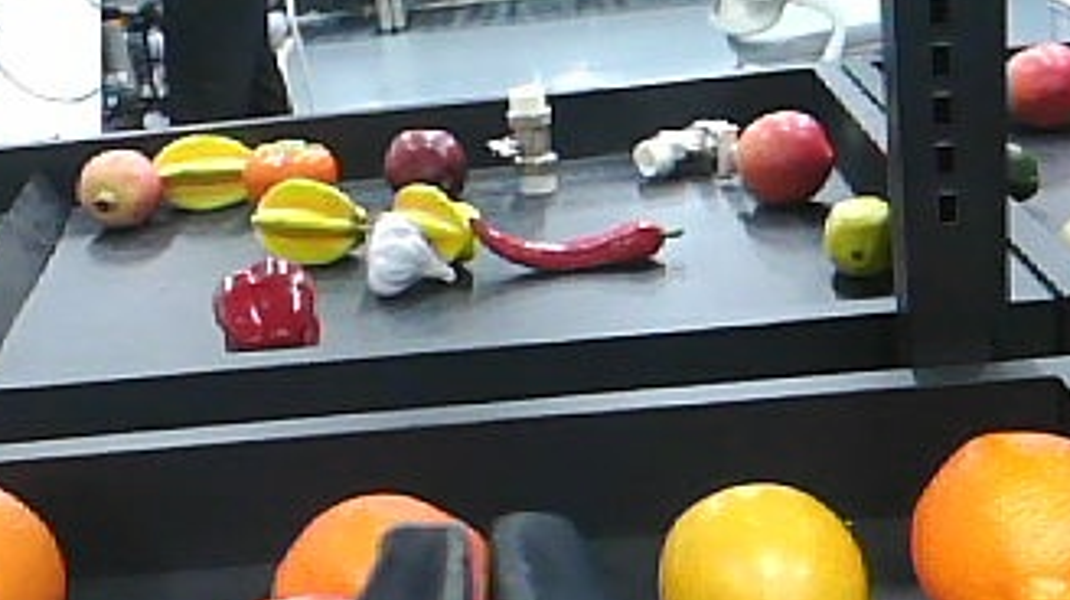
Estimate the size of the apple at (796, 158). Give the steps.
True span ≈ 7.4 cm
Edges: (738, 158), (833, 158)
Span in pixels = 833 - 738 = 95 px
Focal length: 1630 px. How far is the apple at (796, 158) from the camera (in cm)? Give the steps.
Distance from the camera = focal length · true span / span in pixels = 1630 · 7.4 / 95 = 127.0 cm
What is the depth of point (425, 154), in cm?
144.8
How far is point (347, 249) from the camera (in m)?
1.32
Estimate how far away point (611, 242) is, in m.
1.22
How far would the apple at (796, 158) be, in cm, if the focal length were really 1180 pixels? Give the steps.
Distance from the camera = focal length · true span / span in pixels = 1180 · 7.4 / 95 = 91.9 cm
